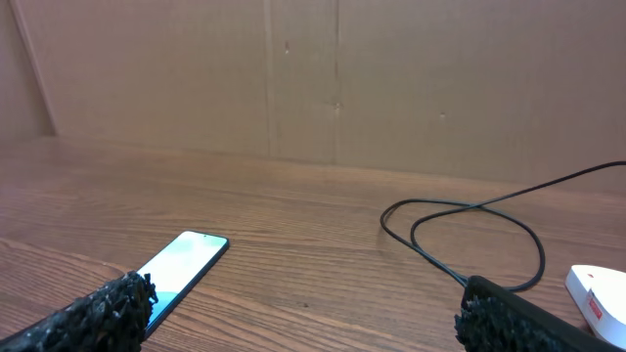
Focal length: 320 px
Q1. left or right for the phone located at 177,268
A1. left

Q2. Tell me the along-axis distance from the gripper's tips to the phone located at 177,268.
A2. ~219 millimeters

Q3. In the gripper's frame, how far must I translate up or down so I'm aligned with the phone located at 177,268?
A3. 183 millimeters down

